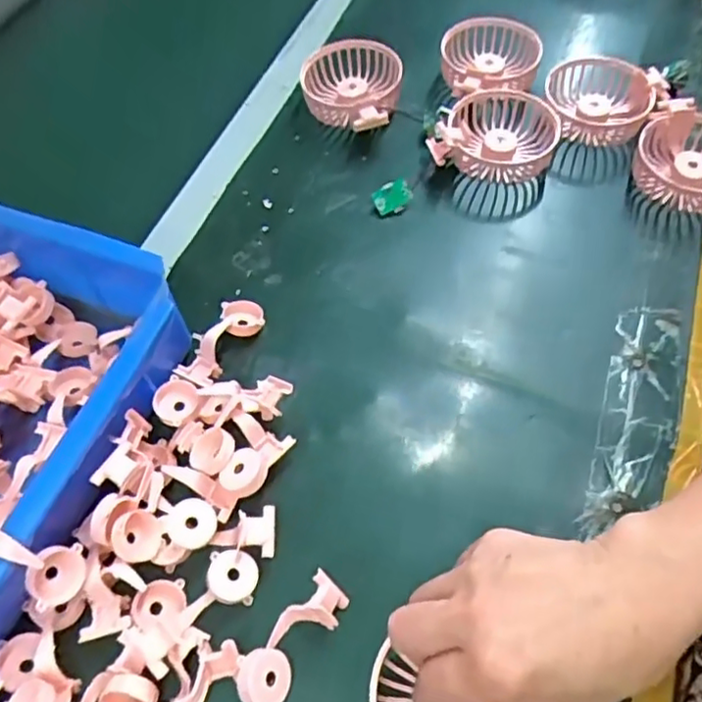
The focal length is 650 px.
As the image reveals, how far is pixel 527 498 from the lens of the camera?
1.318ft

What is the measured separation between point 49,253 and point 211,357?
0.468 feet

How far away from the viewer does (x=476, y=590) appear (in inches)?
11.43

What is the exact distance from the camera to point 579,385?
1.446 ft

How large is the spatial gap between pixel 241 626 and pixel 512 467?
189 mm

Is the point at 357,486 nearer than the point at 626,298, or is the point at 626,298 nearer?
the point at 357,486

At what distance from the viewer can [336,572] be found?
0.376 metres

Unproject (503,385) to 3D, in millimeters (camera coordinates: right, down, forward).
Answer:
(103, 24, 440)

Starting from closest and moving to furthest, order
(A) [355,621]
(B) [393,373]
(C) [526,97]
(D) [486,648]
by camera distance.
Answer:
(D) [486,648] → (A) [355,621] → (B) [393,373] → (C) [526,97]

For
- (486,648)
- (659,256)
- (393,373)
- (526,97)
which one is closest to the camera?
(486,648)

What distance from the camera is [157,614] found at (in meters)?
0.365

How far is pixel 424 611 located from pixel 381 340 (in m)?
0.200

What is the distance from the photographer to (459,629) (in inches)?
11.24

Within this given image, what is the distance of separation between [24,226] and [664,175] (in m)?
0.472

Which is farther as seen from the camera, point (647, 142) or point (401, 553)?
point (647, 142)

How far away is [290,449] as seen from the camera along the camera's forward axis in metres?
0.408

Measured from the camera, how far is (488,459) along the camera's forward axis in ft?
1.355

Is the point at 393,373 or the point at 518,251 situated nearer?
the point at 393,373

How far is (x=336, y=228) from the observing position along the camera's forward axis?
526 mm

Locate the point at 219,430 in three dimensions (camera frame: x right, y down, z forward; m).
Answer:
(-0.082, 0.050, 0.403)

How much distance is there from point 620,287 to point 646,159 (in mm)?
112

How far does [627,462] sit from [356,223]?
27.1cm

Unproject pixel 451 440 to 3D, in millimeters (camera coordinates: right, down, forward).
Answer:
(65, 58, 418)
